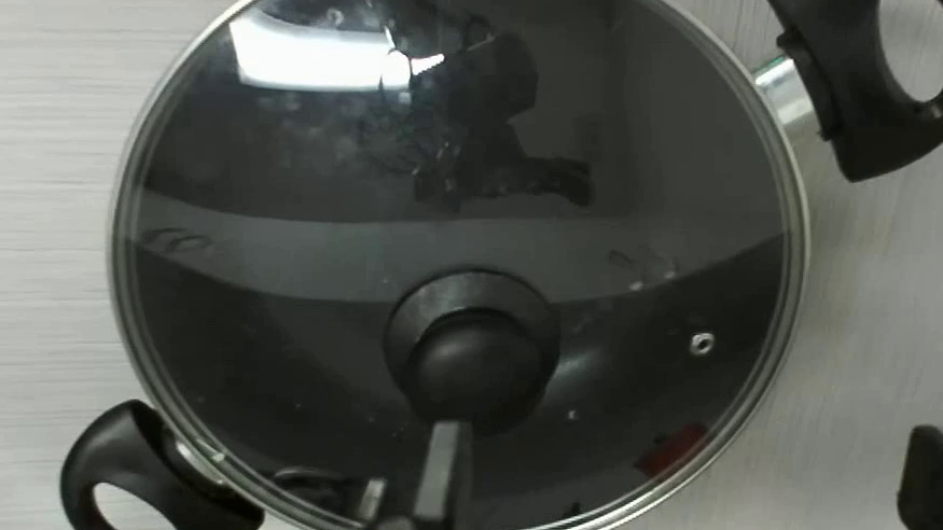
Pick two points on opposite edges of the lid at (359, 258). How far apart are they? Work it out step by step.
True span ≈ 23.4 cm
Opposite edges: (110, 253), (804, 269)
Span in the image = √((804 - 110)² + (269 - 253)²) = 694 px
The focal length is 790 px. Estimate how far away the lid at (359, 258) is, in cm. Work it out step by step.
Depth = focal length · true span / span in the image = 790 · 23.4 / 694 = 26.6 cm
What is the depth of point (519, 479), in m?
0.318
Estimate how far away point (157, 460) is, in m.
0.307
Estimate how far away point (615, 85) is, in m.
0.247
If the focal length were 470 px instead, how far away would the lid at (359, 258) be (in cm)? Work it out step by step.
Depth = focal length · true span / span in the image = 470 · 23.4 / 694 = 15.8 cm
